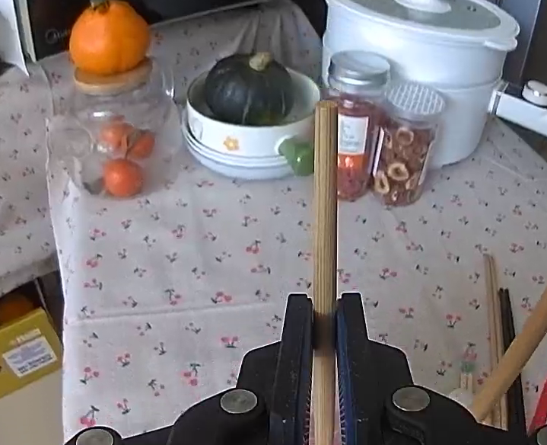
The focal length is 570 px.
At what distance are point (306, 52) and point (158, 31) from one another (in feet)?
0.885

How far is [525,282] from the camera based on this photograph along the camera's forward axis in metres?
0.411

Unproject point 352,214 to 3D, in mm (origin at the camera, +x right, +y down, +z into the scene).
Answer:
(82, -8, 482)

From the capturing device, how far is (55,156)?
20.84 inches

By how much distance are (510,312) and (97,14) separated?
1.547ft

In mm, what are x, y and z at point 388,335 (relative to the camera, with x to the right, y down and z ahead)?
(93, 95, 372)

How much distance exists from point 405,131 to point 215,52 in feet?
1.217

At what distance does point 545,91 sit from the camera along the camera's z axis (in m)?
0.458

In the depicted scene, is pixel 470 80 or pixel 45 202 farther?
pixel 45 202

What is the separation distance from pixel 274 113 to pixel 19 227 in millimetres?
389

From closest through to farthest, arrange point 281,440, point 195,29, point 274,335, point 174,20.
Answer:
1. point 281,440
2. point 274,335
3. point 174,20
4. point 195,29

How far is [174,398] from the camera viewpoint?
32.6 cm

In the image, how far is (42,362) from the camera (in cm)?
62.6

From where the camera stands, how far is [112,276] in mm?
406

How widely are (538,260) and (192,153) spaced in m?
0.390

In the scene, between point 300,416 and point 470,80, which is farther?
point 470,80

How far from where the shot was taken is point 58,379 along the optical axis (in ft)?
2.116

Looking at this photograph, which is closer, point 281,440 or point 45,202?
point 281,440

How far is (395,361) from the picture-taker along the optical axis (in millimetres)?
85

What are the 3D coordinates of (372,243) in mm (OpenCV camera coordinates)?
(96, 21, 451)

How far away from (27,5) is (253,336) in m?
0.414

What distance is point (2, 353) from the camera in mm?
574

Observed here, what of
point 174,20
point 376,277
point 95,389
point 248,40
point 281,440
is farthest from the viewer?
point 248,40
